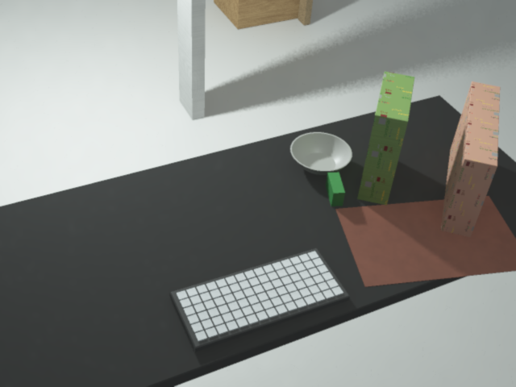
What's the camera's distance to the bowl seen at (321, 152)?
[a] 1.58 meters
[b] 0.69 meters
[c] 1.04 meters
[a]
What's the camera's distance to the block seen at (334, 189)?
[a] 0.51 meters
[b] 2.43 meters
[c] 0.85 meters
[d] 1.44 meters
[d]
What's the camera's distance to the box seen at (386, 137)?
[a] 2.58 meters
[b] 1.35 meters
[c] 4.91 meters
[b]
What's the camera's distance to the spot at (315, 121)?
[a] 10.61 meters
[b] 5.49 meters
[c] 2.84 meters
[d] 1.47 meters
[c]
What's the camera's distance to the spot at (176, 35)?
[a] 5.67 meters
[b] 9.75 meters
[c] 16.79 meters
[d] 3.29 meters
[d]
